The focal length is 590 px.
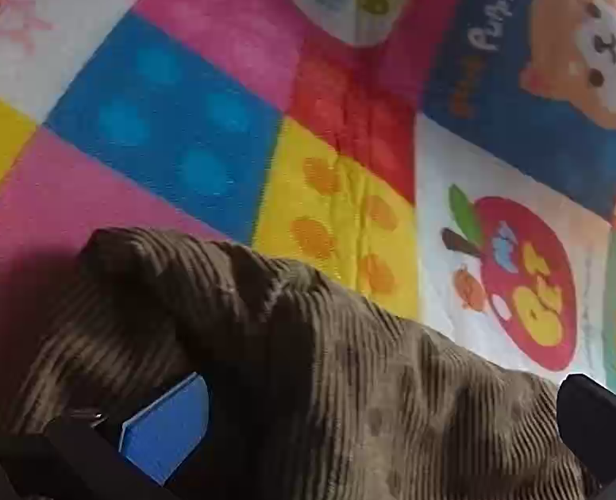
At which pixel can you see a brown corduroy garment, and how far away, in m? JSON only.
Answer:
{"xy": [346, 395], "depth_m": 0.171}

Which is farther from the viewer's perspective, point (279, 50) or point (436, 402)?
point (279, 50)

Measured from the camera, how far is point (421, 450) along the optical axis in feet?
0.647

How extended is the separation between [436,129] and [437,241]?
10.5 cm

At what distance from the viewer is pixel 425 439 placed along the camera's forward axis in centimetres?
20.0

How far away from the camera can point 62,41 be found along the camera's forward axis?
0.229 meters

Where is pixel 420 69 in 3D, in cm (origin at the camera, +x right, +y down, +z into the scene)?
(7.9, -13.1, 41.4)

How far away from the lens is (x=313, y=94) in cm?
33.9

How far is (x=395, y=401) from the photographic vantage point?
0.191 m

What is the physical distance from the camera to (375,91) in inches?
15.37

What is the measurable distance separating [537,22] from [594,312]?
23.3cm

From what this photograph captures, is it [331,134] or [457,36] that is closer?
[331,134]

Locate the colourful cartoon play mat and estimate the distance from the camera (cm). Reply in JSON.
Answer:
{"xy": [188, 125], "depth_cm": 25.6}

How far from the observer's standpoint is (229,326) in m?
0.171

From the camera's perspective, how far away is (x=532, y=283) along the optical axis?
0.389m

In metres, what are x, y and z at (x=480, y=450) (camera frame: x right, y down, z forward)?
(0.063, 0.075, 0.208)

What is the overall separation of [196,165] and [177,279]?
0.089m

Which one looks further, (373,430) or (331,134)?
(331,134)

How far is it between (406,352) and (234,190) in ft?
0.344
